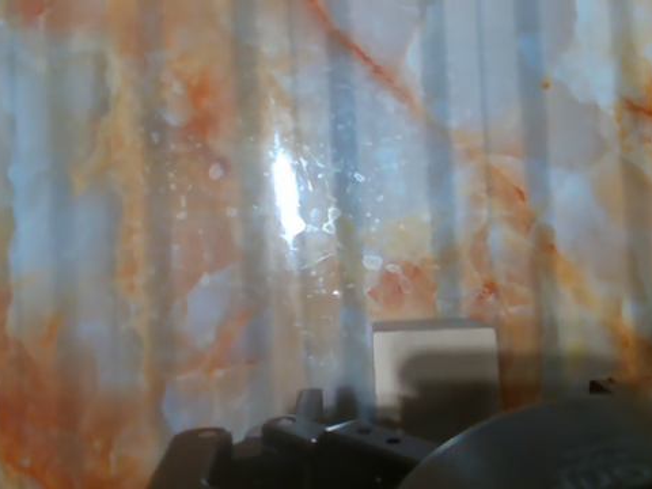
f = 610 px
Does the gap between the lens and the point at (405, 409) exceed 100 millimetres? Return a boolean.
true
Camera distance of the point at (118, 451), in mm? Roughly is fine.
291 millimetres
Is the point at (268, 99) less than 600 millimetres away from where the picture was taken? Return a boolean.
true
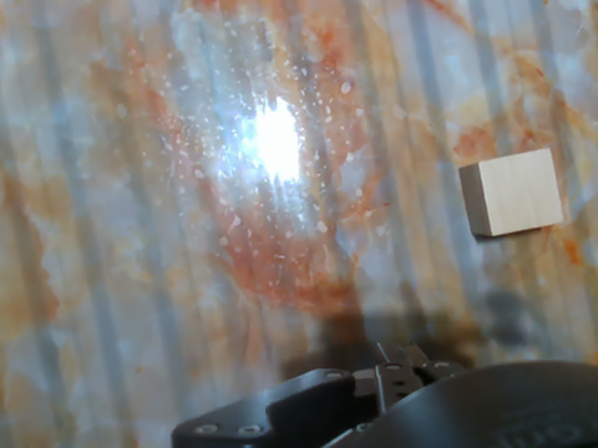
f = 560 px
Does the gap between the lens and the point at (593, 332) exceed 900 millimetres? Return a boolean.
false
Camera distance of the point at (157, 102), in mm? Roughly is fine.
419 millimetres
Is the point at (295, 361) less than 900 millimetres away from where the picture was taken? Return a boolean.
true
